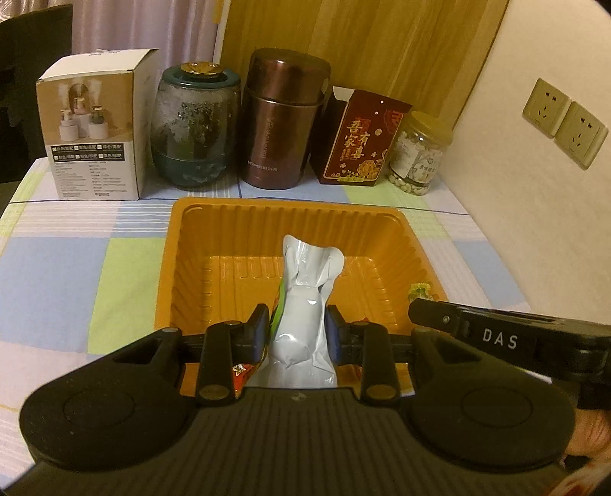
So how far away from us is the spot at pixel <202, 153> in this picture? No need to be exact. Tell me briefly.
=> 0.34 meters from the camera.
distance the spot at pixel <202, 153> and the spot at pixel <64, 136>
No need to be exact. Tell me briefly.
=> Approximately 0.19 meters.
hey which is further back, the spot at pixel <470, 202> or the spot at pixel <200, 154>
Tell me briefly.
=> The spot at pixel <470, 202> sits farther back.
